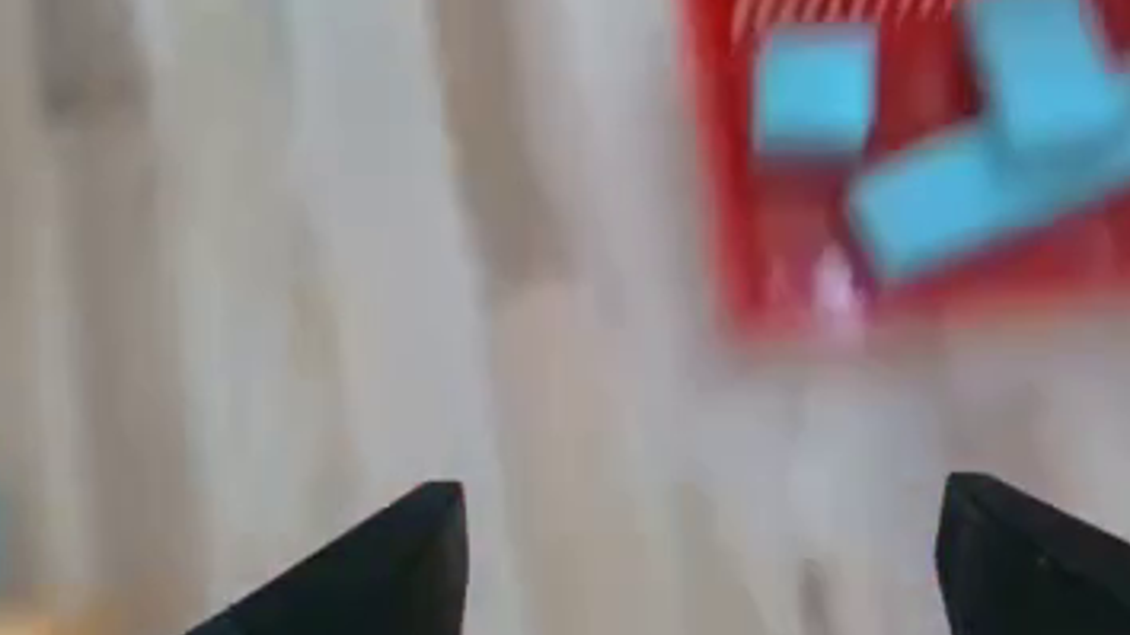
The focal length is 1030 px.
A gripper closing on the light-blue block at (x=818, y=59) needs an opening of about 32 mm.
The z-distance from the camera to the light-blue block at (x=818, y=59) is 272 mm.
